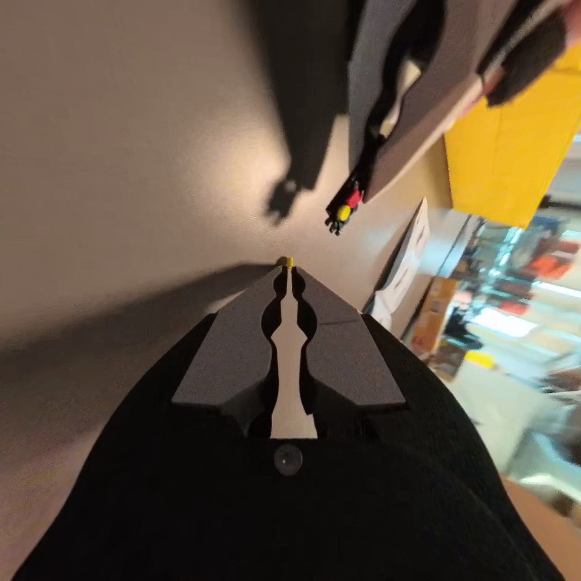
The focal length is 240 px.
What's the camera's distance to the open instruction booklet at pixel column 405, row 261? Somewhere near 300mm.
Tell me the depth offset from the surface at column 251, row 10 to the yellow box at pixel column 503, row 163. Around 167mm, I think.
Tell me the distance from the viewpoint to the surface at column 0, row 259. The camera is 67mm from the surface at column 0, row 259.
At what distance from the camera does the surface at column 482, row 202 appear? About 351mm.
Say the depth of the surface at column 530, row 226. Its depth is about 2904mm.
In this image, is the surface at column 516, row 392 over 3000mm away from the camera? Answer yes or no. yes
